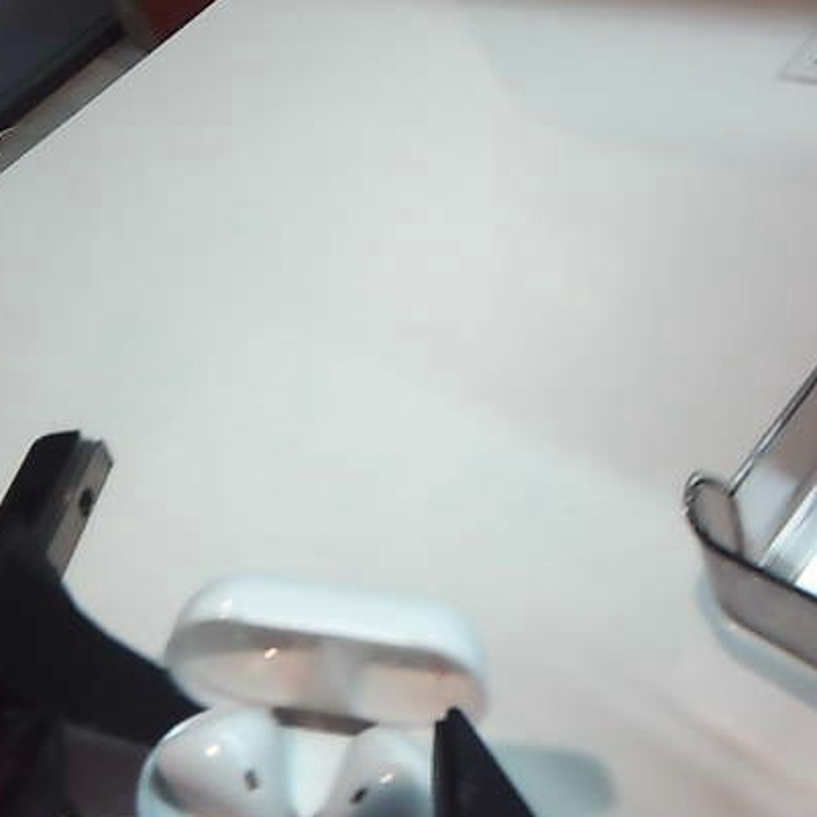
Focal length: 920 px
Question: How far must the fingertips go to be at the raised lid at [322, 640]?
Answer: 2.6 centimeters

